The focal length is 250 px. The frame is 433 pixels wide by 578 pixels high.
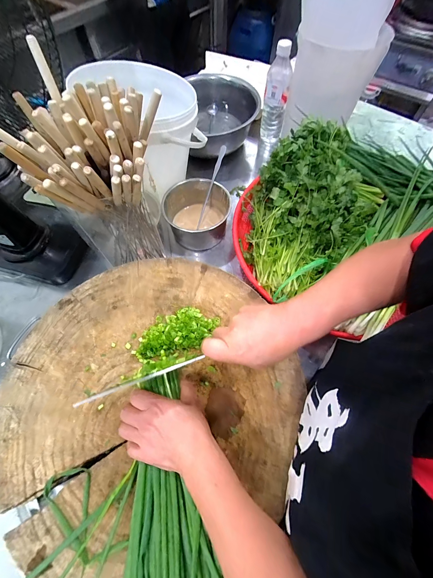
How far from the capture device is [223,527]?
0.23m

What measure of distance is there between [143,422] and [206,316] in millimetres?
180

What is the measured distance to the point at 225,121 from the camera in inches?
28.71

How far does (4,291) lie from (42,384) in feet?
1.01

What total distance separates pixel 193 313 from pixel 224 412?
6.09 inches

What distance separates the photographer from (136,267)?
0.45 m

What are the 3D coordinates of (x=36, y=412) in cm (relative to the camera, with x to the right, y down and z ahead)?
(-25.8, 17.7, 35.2)

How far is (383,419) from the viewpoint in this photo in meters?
0.19

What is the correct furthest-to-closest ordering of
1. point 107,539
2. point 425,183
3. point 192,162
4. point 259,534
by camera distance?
1. point 192,162
2. point 425,183
3. point 107,539
4. point 259,534

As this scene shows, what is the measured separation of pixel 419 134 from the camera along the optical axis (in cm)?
70.4

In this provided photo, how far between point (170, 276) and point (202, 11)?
1835mm

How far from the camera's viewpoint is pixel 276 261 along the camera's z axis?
50.2 centimetres

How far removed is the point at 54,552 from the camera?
28.8cm

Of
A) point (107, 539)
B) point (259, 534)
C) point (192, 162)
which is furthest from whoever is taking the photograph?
point (192, 162)

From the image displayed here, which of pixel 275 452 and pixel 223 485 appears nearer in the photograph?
pixel 223 485

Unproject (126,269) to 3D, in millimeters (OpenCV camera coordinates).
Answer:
(-164, -36, 449)

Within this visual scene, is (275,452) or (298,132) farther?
(298,132)

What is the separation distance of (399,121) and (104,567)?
3.788 feet

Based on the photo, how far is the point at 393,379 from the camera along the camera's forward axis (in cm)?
19.9

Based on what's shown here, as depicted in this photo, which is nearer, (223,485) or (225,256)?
(223,485)

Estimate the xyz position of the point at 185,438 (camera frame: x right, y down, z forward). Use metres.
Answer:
(-0.035, 0.169, 0.278)

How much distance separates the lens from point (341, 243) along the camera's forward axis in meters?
0.48

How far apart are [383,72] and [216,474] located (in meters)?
1.68
